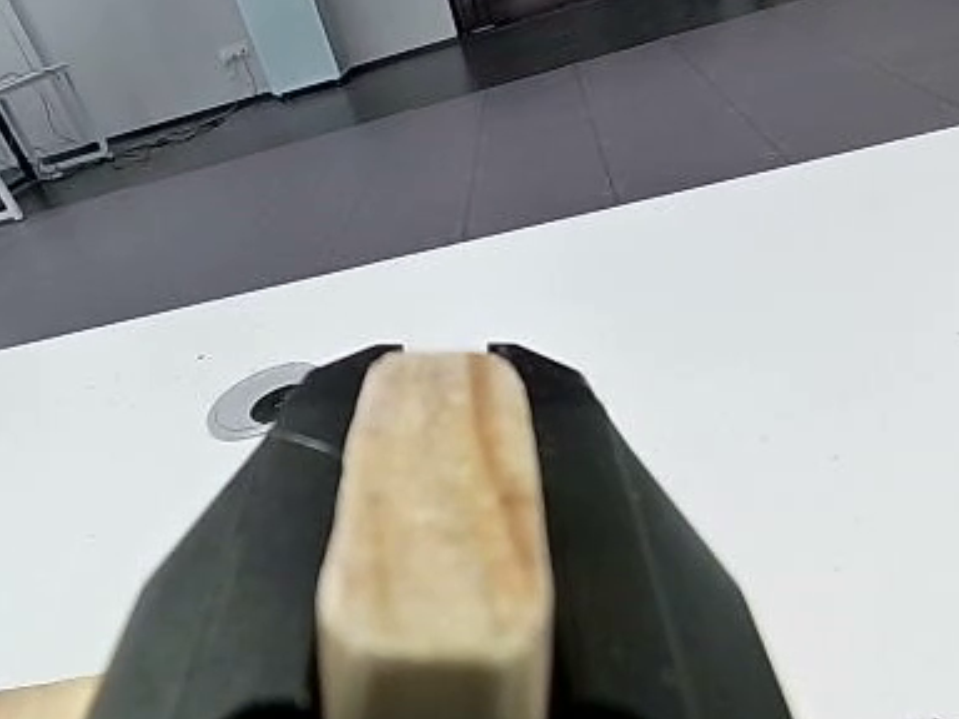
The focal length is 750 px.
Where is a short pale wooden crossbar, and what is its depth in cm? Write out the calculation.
Pixel: (433, 547)
Edge pixels: (315, 610), (553, 610)
Size in pixels = 553 - 315 = 238 px
True size ≈ 1.9 cm
Distance = focal length * true size / size in pixels = 750 * 1.9 / 238 = 6.0 cm
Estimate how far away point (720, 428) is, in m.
0.249
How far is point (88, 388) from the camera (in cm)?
40.5
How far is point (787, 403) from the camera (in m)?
0.252
